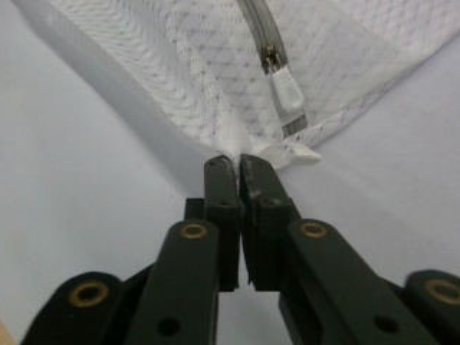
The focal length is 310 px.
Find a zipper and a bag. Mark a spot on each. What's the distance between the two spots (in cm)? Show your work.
Zipper: pixel (288, 97), depth ~ 14.9 cm
Bag: pixel (260, 72), depth ~ 14.9 cm
Offset in the image plane ~ 1.8 cm
Depth offset = 14.9 - 14.9 = 0.0 cm
Straight-line distance = sqrt(offset in the image plane**2 + depth offset**2) = sqrt(1.8**2 + 0.0**2) = 1.8 cm
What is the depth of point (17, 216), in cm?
16.8
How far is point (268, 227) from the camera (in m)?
0.079
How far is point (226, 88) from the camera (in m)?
0.154
